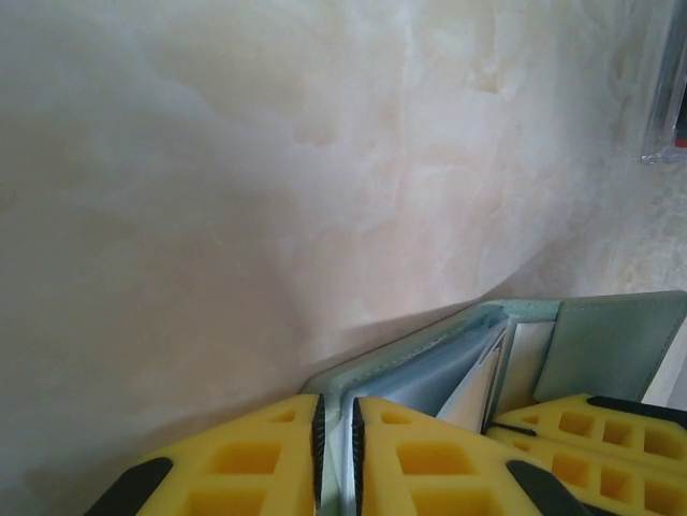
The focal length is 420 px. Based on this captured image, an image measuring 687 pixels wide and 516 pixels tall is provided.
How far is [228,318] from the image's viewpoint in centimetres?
7.8

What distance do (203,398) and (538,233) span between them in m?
0.128

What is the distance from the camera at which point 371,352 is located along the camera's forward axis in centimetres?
10.8

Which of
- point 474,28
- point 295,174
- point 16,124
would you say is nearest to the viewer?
point 16,124

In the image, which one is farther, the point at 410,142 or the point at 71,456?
the point at 410,142

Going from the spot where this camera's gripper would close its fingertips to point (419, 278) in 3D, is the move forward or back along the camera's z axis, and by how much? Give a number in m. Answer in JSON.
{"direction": "forward", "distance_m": 0.019}

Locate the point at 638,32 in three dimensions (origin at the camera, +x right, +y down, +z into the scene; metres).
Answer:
(0.115, -0.087, 0.159)

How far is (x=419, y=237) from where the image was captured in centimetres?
10.7

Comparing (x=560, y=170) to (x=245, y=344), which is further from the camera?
(x=560, y=170)

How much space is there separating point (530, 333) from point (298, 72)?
117mm

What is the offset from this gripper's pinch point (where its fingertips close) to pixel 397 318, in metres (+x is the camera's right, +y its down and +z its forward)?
(0.015, -0.019, 0.018)

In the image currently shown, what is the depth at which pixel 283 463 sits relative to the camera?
62 millimetres

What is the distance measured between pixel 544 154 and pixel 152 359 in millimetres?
131

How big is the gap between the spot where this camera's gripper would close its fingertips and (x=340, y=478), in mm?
20

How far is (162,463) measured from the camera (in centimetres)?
6.1

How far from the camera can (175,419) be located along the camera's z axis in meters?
0.077

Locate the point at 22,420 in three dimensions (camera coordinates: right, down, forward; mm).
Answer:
(-45, 23, 60)

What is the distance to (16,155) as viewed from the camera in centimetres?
5.1

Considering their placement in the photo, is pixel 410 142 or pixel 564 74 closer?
pixel 410 142

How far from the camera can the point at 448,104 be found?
0.100m

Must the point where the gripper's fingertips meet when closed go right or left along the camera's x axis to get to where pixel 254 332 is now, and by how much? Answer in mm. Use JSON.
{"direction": "left", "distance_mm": 17}

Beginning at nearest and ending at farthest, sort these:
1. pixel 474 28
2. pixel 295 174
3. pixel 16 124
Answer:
pixel 16 124, pixel 295 174, pixel 474 28

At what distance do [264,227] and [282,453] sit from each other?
3.8 cm

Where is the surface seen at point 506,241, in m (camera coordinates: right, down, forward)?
(0.056, -0.007, 0.138)

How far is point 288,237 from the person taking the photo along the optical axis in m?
0.081

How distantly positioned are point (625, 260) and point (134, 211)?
10.24 inches

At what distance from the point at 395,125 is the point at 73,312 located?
0.228 ft
